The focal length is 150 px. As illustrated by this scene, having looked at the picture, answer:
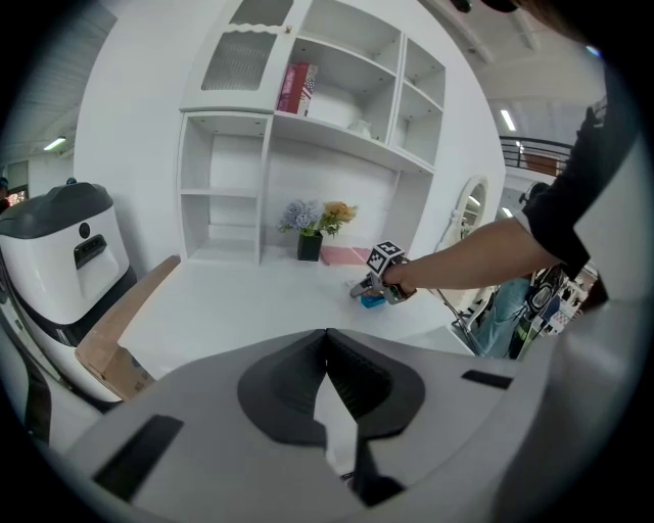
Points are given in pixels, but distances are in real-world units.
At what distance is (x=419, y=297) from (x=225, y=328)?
66.8 cm

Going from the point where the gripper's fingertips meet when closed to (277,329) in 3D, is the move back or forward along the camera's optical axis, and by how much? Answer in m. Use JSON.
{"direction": "forward", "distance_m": 0.215}

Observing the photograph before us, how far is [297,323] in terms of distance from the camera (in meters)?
0.35

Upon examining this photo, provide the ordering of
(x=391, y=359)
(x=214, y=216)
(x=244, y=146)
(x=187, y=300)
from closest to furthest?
1. (x=391, y=359)
2. (x=187, y=300)
3. (x=244, y=146)
4. (x=214, y=216)

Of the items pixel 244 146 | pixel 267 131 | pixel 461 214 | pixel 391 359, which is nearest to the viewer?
pixel 391 359

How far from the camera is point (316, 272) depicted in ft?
1.96

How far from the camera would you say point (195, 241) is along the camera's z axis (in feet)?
1.68

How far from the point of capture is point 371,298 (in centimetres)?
45.9

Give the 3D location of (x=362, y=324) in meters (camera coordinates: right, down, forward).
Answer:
(0.102, 0.184, 0.390)

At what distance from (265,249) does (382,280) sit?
533mm

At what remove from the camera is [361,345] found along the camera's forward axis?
7.6cm

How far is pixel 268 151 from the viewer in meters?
0.41

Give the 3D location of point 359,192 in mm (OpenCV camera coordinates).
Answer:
(186, -347, 781)

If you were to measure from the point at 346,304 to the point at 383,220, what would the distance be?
654 mm

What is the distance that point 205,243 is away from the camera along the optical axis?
591mm

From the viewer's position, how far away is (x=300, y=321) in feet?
1.19

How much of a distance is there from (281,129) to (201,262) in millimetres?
576

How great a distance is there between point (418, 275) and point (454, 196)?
4.005ft

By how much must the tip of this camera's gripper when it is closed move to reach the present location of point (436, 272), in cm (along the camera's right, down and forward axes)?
(21.8, -2.2, 15.9)

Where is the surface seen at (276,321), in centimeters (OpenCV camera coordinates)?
(-11.6, 15.6, 34.5)

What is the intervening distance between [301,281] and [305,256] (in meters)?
0.16

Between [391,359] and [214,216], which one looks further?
[214,216]

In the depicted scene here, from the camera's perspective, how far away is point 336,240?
0.86 m

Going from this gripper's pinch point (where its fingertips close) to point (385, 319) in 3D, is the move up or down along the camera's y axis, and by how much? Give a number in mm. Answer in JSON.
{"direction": "down", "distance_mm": 133}

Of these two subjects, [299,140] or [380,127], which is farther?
[299,140]

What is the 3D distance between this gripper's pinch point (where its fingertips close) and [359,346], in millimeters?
36

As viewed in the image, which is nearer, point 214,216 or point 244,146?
point 244,146
